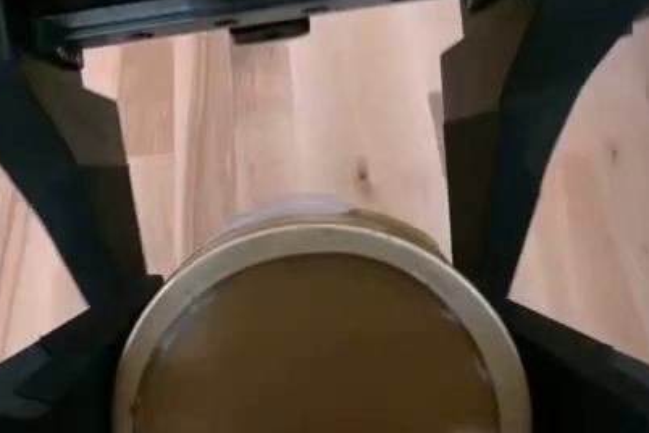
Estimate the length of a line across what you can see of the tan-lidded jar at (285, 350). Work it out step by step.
Real span: about 5.6 cm
Opposite edges: (125, 350), (515, 350)
Span in the image = 515 - 125 = 390 px
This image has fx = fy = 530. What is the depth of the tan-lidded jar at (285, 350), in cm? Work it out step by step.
Depth = focal length * real span / span in the image = 530 * 5.6 / 390 = 7.6 cm
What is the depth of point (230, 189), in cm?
35.6
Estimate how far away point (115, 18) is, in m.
0.11
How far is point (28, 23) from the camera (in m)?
0.11
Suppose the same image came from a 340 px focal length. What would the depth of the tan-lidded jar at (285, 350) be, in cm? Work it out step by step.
Depth = focal length * real span / span in the image = 340 * 5.6 / 390 = 4.9 cm
